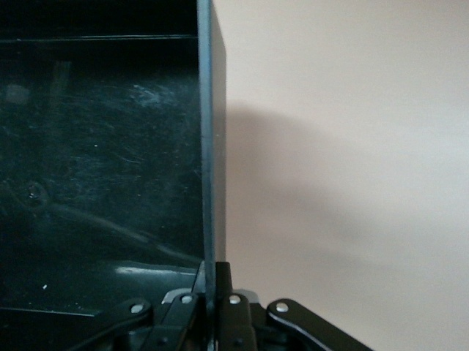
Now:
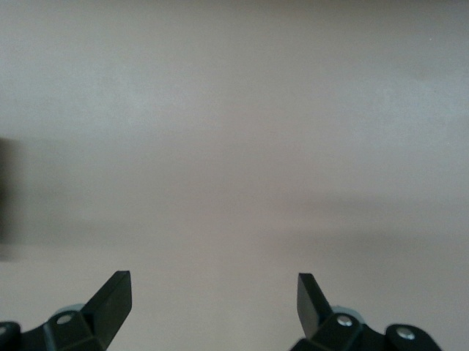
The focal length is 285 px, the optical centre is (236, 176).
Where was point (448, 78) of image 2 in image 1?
out of view
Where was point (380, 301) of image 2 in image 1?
out of view
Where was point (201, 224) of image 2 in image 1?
[324, 308]
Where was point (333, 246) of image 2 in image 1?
out of view
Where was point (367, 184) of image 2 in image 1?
out of view
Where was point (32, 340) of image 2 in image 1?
on the gripper
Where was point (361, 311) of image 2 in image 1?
out of view
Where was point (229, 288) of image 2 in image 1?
out of view
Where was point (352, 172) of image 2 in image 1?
out of view
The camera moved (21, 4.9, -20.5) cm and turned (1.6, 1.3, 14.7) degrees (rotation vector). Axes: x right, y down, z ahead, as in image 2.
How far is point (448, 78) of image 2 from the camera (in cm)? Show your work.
Same point in image 1: out of view, so can't triangulate
Depth ≈ 51.2 cm
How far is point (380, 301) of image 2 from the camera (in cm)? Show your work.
Same point in image 1: out of view, so can't triangulate
Depth ≈ 56.4 cm
